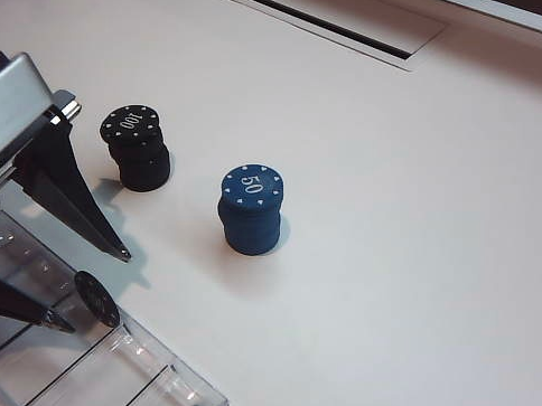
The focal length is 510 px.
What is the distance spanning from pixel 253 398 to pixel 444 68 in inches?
14.80

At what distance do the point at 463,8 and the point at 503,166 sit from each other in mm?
269

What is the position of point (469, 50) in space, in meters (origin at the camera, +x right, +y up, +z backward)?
(0.202, 0.155, -0.530)

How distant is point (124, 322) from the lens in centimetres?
30.9

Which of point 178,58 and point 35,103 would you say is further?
point 178,58

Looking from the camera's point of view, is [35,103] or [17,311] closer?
[35,103]

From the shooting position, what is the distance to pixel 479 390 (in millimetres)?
283

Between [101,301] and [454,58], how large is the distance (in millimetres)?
415

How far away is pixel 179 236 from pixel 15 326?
11.7 centimetres

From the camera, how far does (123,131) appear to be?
1.166 feet

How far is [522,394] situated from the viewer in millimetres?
282

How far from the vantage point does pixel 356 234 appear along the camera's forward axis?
360 mm

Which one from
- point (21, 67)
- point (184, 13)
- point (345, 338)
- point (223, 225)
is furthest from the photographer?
point (184, 13)

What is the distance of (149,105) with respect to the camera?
464mm

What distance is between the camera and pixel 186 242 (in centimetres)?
35.4

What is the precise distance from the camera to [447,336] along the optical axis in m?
0.306

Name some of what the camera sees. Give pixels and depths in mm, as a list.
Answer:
- small round black poker chip [97, 299]: 290 mm

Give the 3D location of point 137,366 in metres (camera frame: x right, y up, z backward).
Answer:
(-0.077, -0.094, -0.289)
